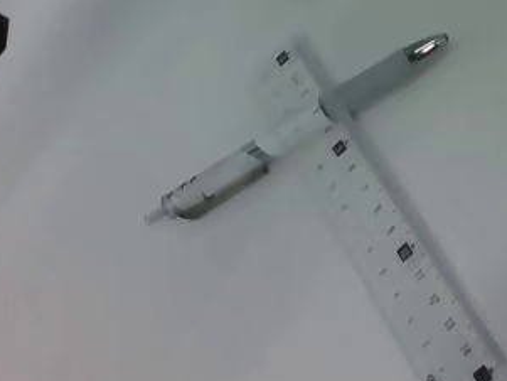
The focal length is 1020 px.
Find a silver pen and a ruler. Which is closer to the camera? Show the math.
Silver pen: pixel (238, 169), depth ≈ 40.5 cm
Ruler: pixel (458, 363), depth ≈ 33.1 cm
Depths: 33.1 < 40.5
Answer: ruler
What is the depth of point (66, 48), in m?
0.51
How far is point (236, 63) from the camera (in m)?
0.44
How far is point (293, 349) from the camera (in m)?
0.37
